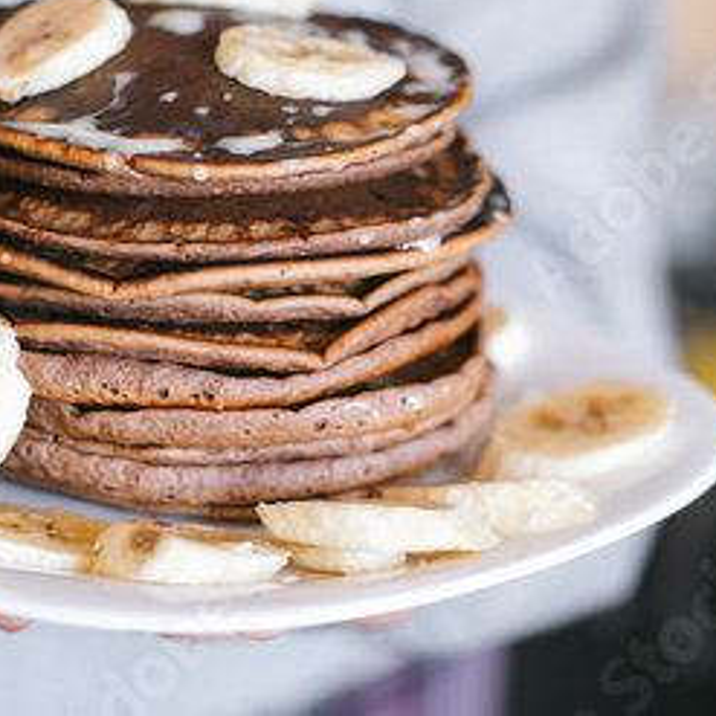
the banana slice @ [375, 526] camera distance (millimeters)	394
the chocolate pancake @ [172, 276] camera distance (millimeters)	401
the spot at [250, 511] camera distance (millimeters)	427
